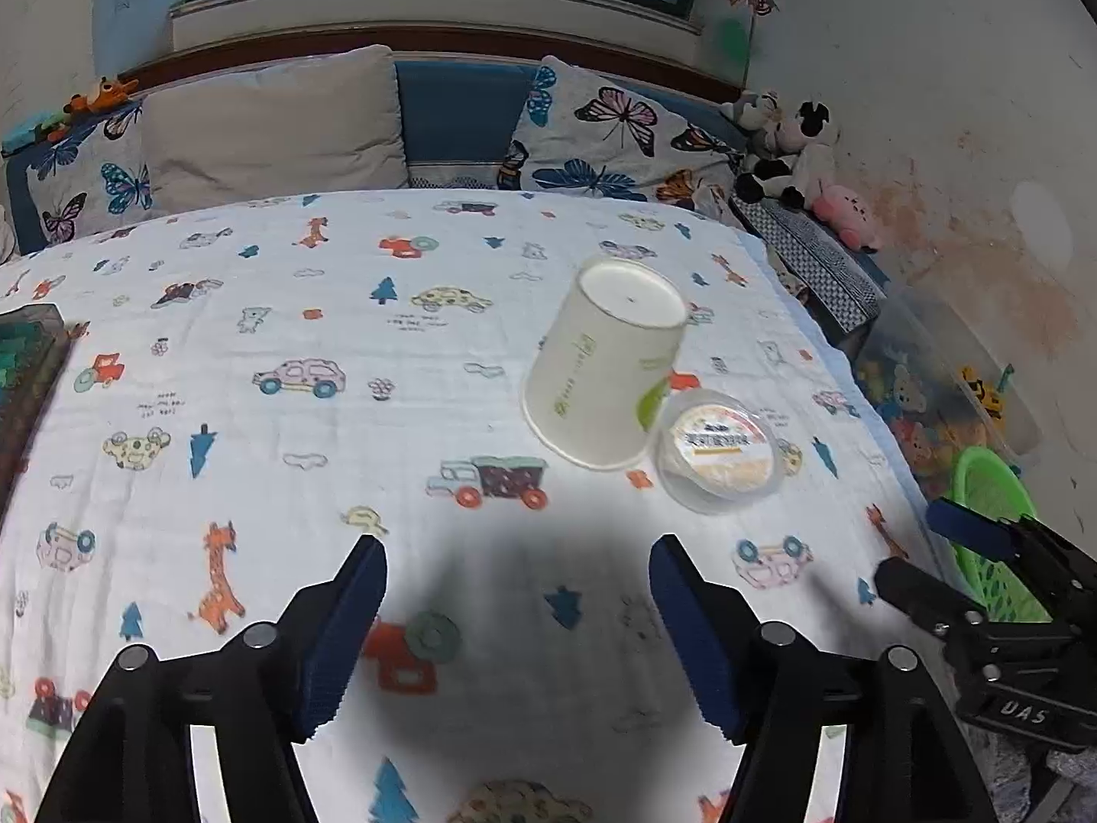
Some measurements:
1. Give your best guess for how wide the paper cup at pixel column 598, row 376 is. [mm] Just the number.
59
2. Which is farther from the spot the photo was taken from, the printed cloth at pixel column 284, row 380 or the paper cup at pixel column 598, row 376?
printed cloth
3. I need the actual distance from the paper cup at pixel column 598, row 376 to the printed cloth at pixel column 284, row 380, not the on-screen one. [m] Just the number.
0.168
